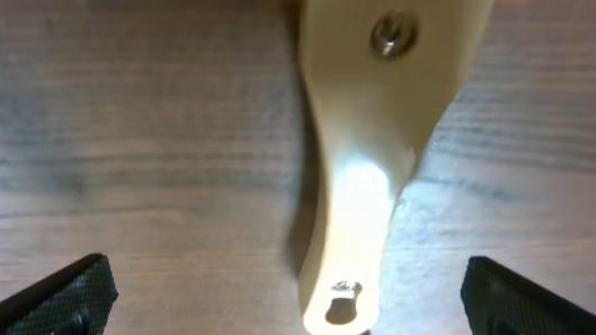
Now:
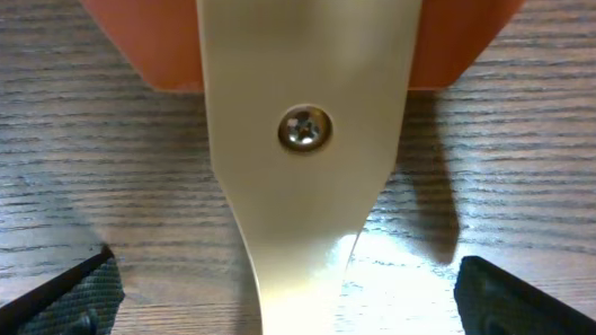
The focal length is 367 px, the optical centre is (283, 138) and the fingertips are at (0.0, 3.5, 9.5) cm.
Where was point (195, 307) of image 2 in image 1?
[253, 219]
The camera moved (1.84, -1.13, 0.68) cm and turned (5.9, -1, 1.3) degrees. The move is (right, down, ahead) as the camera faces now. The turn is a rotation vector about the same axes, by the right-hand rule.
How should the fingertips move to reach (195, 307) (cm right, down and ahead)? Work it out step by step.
In image 1: (253, 219)
Lens distortion: small
With the camera's turn undone = (253, 219) rotated by (-5.9, 1, -1.3) degrees = (261, 260)
Parallax in x = 261 − 195 = 66 px
Pixels from centre = 261 − 283 = -22 px
Depth = (focal length × move right − pixels from centre × move ahead) / parallax = (367 × 1.84 − (-22) × 0.68) / 66 = (675.28 − (-14.96)) / 66 = 690.24 / 66 = 10.5 cm
Right of the camera = (x − centre x) × depth / focal length = (195 − 283) × 10.5 / 367 = -2.5 cm
Down from the camera = (y − centre y) × depth / focal length = (307 − 138) × 10.5 / 367 = 4.8 cm
From the fingertips = (right, down, depth) − fingertips = (-2.5, 4.8, 10.5) − (0.0, 3.5, 9.5) = (-2.5, 1.3, 1.0) cm
Between the fingers? maybe
